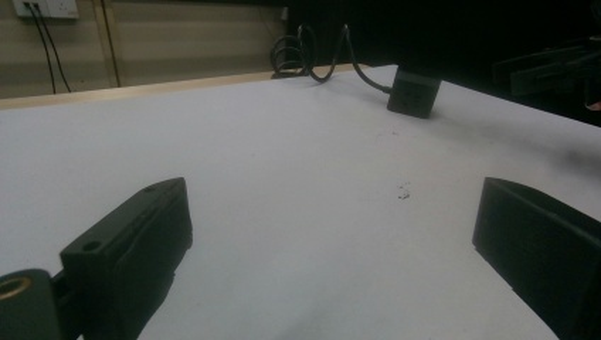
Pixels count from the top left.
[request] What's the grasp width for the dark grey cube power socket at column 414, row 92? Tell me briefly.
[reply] roughly 5 centimetres
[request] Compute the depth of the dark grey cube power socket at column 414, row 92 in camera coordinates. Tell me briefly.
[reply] I'd estimate 41 centimetres.
